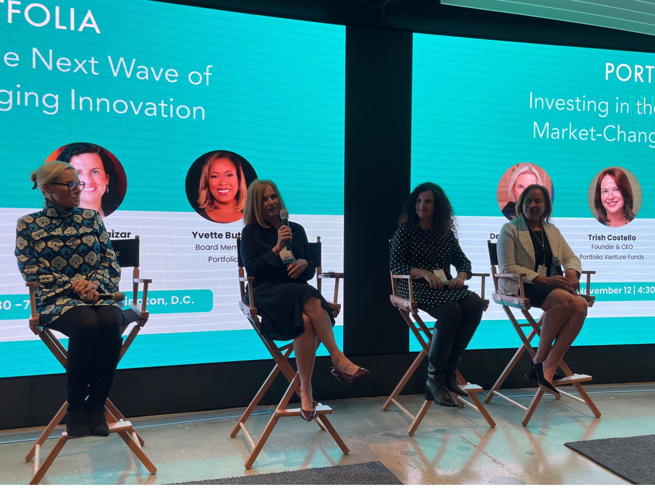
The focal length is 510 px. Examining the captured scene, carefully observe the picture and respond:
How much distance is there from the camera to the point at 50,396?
316cm

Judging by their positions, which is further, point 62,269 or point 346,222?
point 346,222

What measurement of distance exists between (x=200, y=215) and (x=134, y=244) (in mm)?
649

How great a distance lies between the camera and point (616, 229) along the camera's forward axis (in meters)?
4.28

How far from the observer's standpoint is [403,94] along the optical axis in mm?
3918

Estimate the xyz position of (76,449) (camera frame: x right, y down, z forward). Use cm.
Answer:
(-137, 111, 279)

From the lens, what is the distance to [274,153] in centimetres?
365

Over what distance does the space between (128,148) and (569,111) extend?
3.42 m

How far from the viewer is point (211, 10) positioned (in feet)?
11.5

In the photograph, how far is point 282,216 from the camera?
114 inches

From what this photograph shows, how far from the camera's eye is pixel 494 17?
160 inches

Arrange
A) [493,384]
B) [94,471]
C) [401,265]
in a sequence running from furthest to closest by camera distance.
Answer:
[493,384] → [401,265] → [94,471]

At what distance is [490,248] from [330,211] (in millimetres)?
1167

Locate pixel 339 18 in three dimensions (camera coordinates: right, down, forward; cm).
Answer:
(9, -167, 378)

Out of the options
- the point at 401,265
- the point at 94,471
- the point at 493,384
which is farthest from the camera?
the point at 493,384

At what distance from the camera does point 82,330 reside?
7.74 feet

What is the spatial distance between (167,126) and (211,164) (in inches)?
14.9

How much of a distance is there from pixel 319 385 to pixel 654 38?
13.2 ft

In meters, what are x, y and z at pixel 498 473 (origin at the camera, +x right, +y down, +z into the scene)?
(0.82, 1.09, 2.48)

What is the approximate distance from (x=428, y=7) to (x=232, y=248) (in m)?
2.36

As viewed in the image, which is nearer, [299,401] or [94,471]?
[94,471]

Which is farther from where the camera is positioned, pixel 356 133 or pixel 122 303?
pixel 356 133

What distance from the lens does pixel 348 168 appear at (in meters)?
3.82
